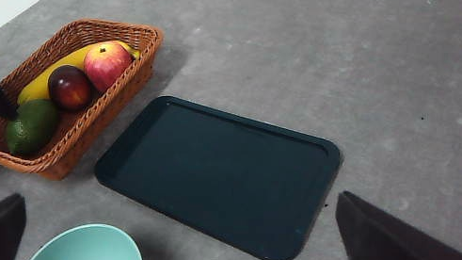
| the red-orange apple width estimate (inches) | 3 |
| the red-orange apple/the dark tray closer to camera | dark tray |
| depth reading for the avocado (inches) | 22 |
